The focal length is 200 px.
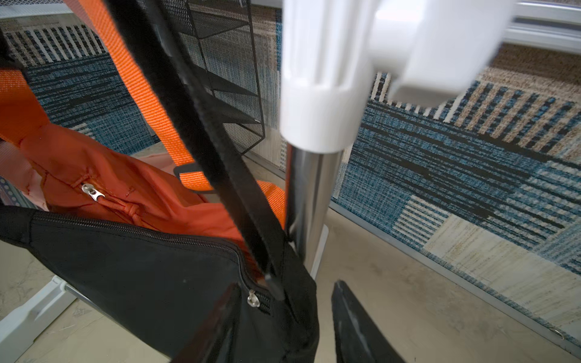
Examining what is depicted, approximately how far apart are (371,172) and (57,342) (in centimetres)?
61.7

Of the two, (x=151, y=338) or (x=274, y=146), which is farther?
(x=274, y=146)

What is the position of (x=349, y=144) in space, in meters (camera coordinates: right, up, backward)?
(0.020, 0.011, -0.067)

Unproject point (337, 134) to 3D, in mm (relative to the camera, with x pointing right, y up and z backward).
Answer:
(15, 13, -62)

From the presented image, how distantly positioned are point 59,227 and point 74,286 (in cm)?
6.7

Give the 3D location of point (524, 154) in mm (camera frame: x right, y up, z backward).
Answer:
(325, 33, -278)

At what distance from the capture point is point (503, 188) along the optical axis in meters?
0.312

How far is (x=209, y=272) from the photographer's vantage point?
208 millimetres

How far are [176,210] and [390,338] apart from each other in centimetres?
37.6

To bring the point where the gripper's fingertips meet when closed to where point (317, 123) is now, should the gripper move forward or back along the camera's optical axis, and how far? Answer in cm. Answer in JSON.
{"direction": "back", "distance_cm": 3.6}

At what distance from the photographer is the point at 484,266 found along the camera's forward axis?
386 mm

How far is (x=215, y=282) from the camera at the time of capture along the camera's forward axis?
0.687 ft

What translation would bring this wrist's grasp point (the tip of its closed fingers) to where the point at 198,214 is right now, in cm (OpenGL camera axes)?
(-10.9, 1.2, -15.4)

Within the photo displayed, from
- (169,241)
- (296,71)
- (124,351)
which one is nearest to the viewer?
(296,71)

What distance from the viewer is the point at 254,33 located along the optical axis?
0.454 m

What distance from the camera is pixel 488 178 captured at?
1.044 ft

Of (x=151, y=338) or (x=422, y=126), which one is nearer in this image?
(x=151, y=338)

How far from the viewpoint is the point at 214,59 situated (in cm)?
57.7

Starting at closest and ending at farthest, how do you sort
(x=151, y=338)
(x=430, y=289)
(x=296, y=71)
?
(x=296, y=71)
(x=151, y=338)
(x=430, y=289)

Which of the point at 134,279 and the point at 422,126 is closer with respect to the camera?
the point at 134,279

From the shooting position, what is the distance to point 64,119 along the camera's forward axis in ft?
1.798

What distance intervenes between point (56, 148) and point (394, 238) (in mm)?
570

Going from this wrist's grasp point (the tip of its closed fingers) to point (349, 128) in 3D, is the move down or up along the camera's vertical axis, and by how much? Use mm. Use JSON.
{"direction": "up", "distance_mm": 65}

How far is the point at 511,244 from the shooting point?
0.341 metres

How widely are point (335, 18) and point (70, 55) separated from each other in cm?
77.0

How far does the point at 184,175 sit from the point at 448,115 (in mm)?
371

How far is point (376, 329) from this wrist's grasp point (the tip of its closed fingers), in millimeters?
41
